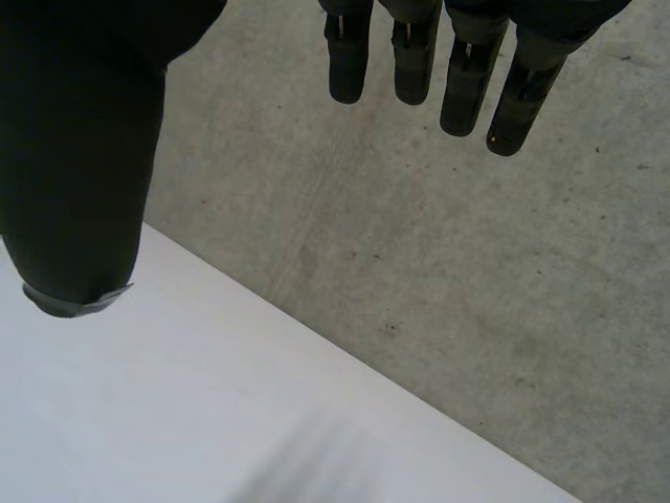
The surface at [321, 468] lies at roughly 0.406m from the camera.
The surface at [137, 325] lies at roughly 0.487m from the camera.
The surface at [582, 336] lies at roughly 0.575m from the camera.
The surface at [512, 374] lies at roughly 0.610m from the camera.
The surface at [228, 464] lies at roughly 0.358m from the camera.
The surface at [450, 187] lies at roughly 0.627m from the camera.
